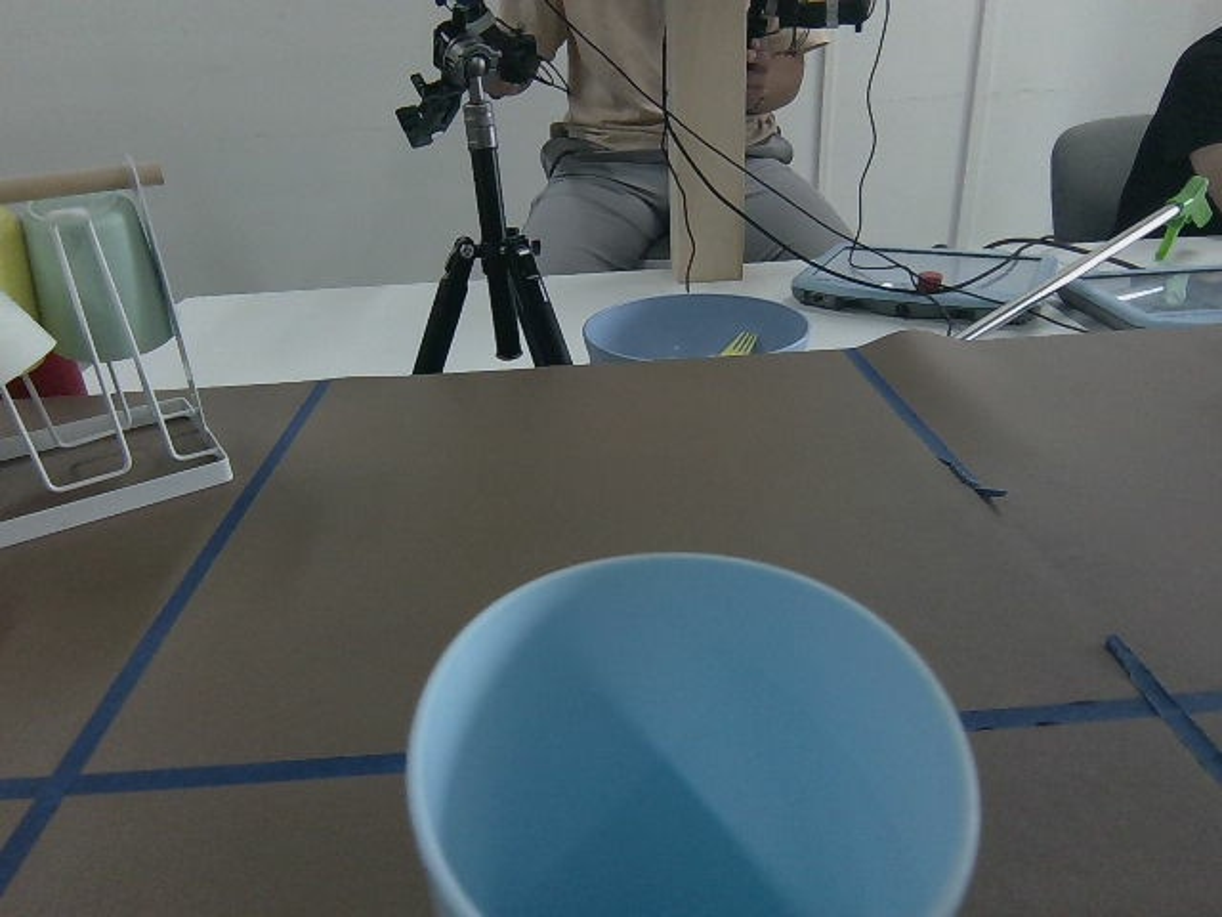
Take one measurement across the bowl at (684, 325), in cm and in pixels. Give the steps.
Actual span: about 19.6 cm
Edge pixels: (583, 332), (806, 320)
Span in the image = sqrt((806 - 583)^2 + (332 - 320)^2) = 223 px
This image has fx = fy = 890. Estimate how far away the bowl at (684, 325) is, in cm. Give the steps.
Depth = focal length * actual span / span in the image = 890 * 19.6 / 223 = 78.2 cm
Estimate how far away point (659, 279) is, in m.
1.272
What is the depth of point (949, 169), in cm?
251.2
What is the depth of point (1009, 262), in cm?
114.7
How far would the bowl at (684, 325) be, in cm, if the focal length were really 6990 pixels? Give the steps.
Depth = focal length * actual span / span in the image = 6990 * 19.6 / 223 = 614.4 cm
